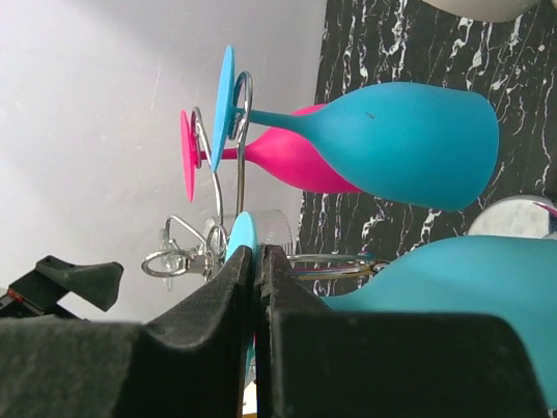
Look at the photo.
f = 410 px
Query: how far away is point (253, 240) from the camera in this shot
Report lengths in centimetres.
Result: about 14.6 centimetres
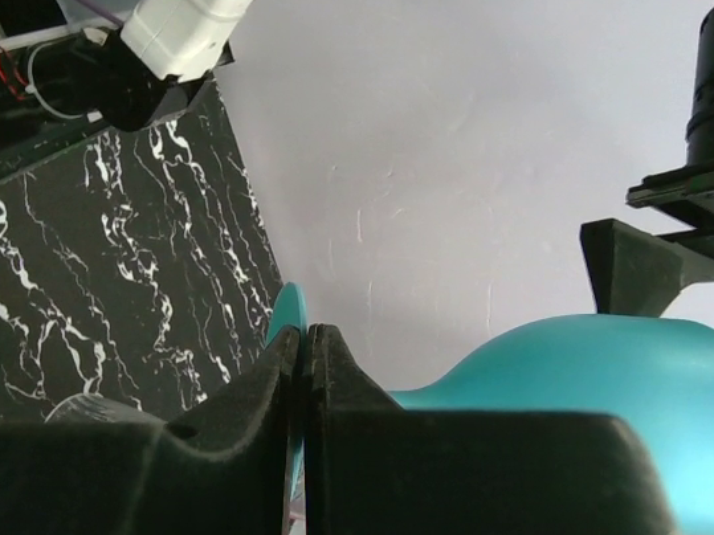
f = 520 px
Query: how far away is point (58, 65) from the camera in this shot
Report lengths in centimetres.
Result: about 42.5 centimetres
